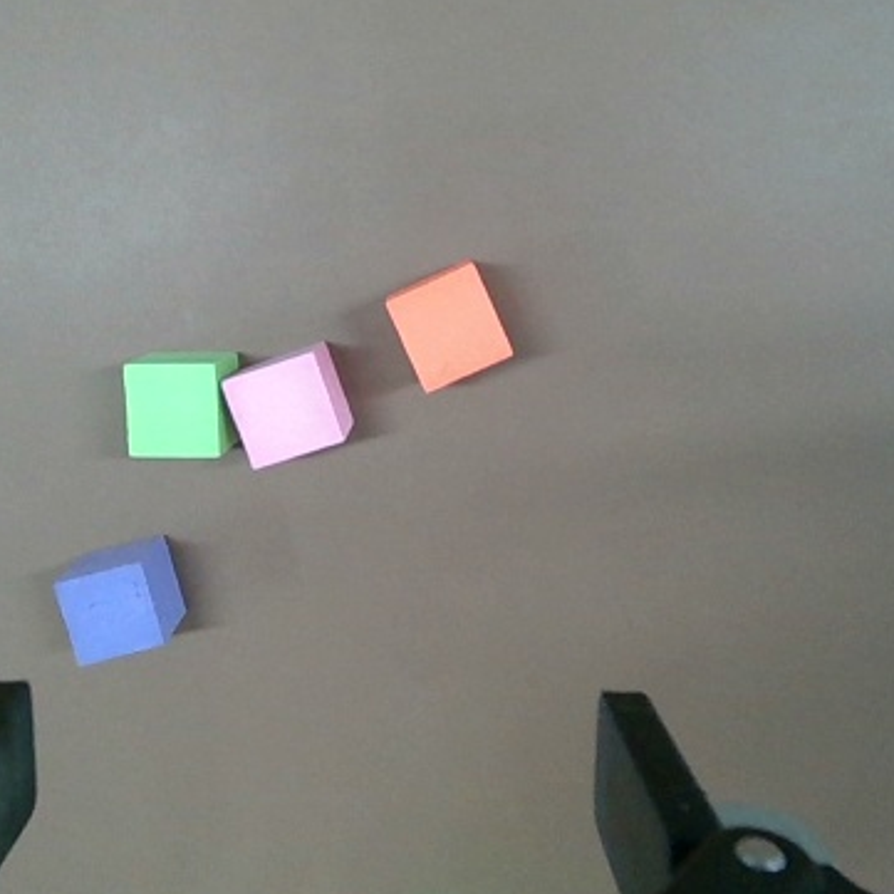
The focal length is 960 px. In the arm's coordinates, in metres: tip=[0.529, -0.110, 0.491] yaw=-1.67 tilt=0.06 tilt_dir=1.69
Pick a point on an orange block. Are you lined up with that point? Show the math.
Orange block: pixel (444, 315)
Where the gripper would land: (404, 393)
Error right in the picture ≈ 0.028 m
Error up in the picture ≈ 0.055 m
Picture right, in the arm's axes = (cos(yaw), sin(yaw)) = (cos(-1.67), sin(-1.67)) = (-0.099, -0.995)
Picture up, in the arm's axes = (-sin(yaw), cos(yaw)) = (0.995, -0.099)
Move = error right × picture right + error up × picture up = 0.028 × (-0.099, -0.995) + 0.055 × (0.995, -0.099) = (0.052, -0.033) m
Target = tip + move = (0.529, -0.110) + (0.052, -0.033) = (0.581, -0.143) m
Distance to move = √(0.052² + (-0.033)²) = 0.062 m
Lined up (within 0.02 m)? 0.062 ≥ 0.02, so no
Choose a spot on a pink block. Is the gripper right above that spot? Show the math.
Pink block: pixel (288, 402)
Where the gripper would land: (404, 393)
Error right in the picture ≈ -0.072 m
Error up in the picture ≈ 0.003 m
Picture right, in the arm's axes = (cos(yaw), sin(yaw)) = (cos(-1.67), sin(-1.67)) = (-0.099, -0.995)
Picture up, in the arm's axes = (-sin(yaw), cos(yaw)) = (0.995, -0.099)
Move = error right × picture right + error up × picture up = -0.072 × (-0.099, -0.995) + 0.003 × (0.995, -0.099) = (0.010, 0.071) m
Target = tip + move = (0.529, -0.110) + (0.010, 0.071) = (0.539, -0.039) m
Distance to move = √(0.010² + 0.071²) = 0.072 m
Lined up (within 0.02 m)? 0.072 ≥ 0.02, so no
